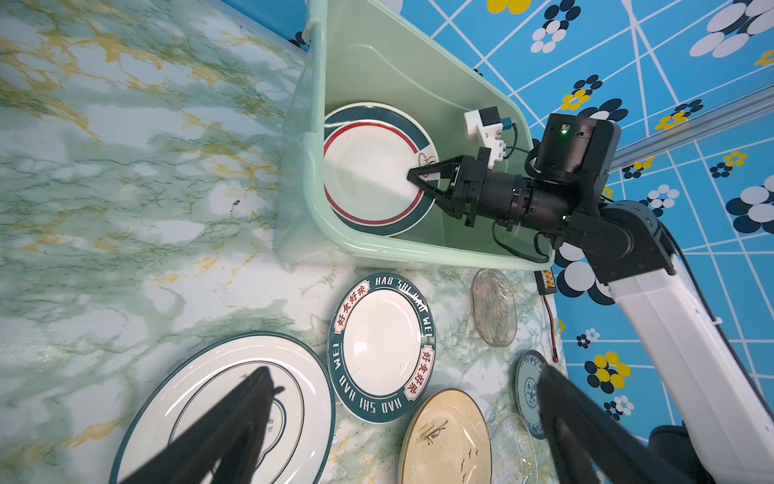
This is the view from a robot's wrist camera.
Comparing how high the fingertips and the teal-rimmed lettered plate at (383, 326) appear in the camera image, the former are lower.
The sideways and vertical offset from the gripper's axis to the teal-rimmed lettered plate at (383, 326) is 0.026 m to the left and 0.218 m down.
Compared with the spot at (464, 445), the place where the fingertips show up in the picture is higher.
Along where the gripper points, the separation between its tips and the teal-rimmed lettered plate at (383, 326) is 0.233 m.
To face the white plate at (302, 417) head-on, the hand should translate 0.112 m to the left and 0.232 m down.
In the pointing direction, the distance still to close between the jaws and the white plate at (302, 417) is 0.122 m.
